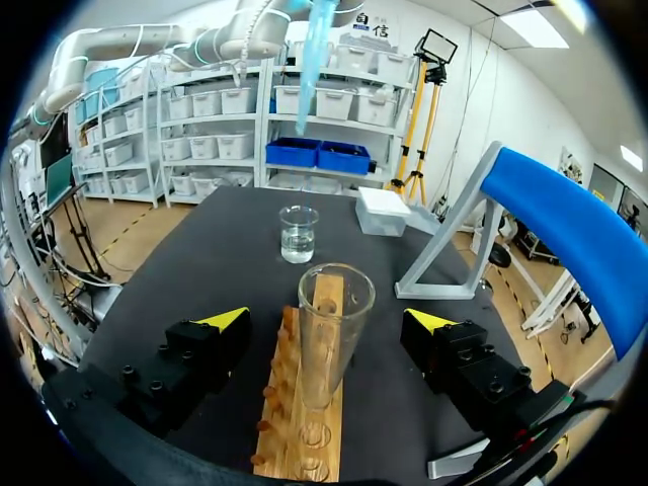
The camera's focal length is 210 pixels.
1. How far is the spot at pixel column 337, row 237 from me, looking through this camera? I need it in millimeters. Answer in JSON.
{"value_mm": 454}
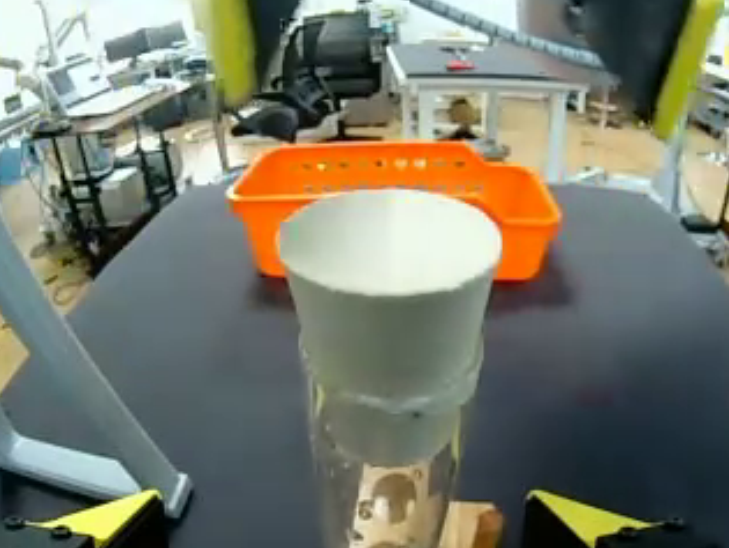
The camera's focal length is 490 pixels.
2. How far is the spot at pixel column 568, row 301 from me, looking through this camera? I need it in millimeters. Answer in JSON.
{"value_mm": 411}
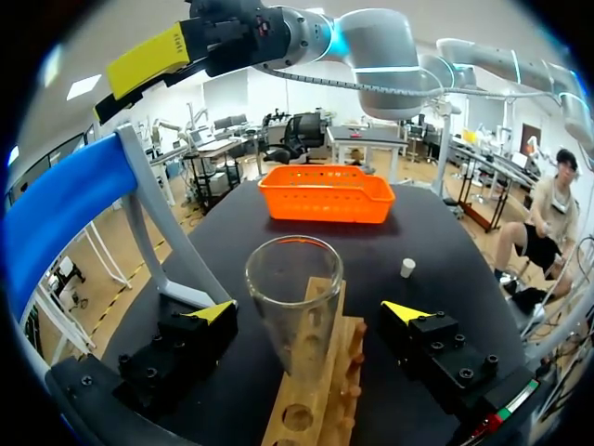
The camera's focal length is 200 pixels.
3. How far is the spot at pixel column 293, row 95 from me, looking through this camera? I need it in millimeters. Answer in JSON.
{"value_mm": 4168}
